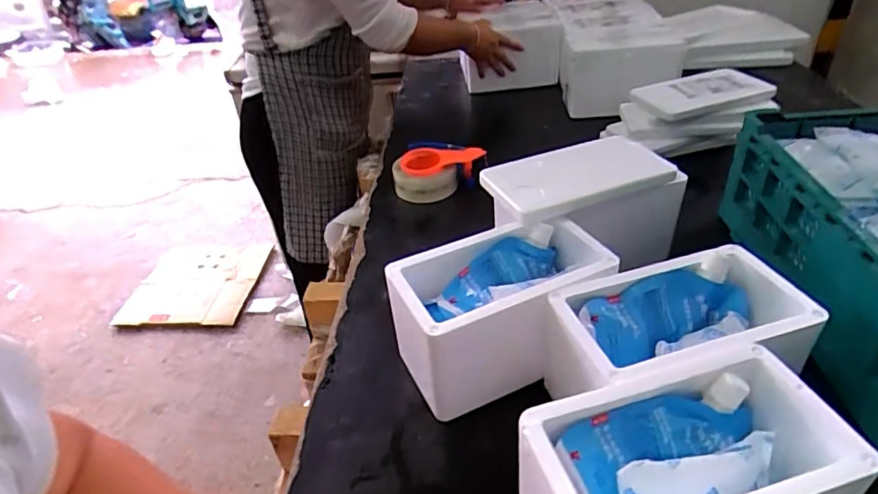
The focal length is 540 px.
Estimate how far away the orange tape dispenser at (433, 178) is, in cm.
98.8
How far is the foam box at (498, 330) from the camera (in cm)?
61.6
